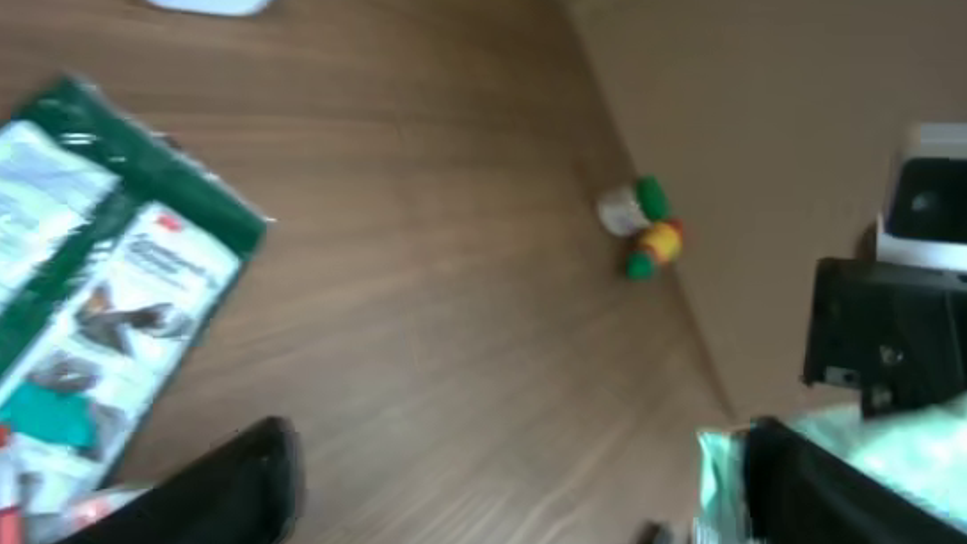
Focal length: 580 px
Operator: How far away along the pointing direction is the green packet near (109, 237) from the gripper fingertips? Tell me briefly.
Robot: The green packet near (109, 237): 20.1 cm.
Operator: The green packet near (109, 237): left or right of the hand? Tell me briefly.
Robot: Hmm, left.
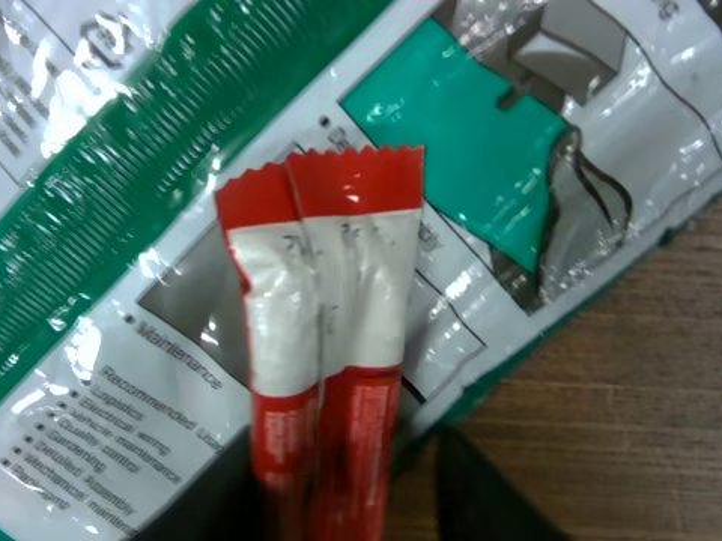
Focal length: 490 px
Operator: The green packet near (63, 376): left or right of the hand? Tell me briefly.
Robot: Hmm, left.
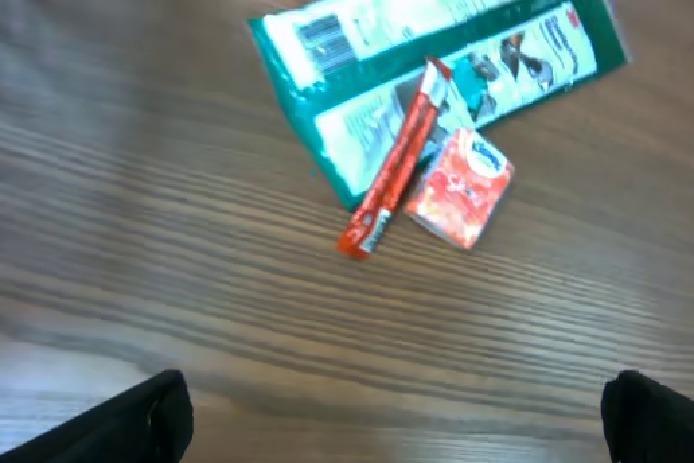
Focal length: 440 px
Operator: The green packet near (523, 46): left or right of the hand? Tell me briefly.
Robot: Hmm, right.
